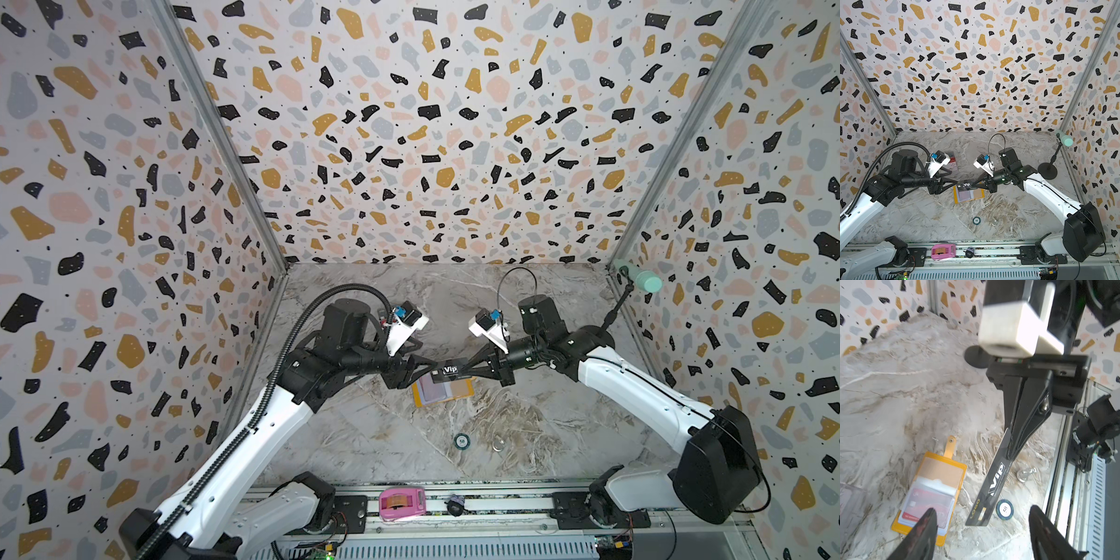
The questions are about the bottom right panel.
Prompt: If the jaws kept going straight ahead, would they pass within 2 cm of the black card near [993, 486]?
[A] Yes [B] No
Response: B

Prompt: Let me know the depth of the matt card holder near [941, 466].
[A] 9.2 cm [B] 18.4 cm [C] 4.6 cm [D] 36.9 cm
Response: D

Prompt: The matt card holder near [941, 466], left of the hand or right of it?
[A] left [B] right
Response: A

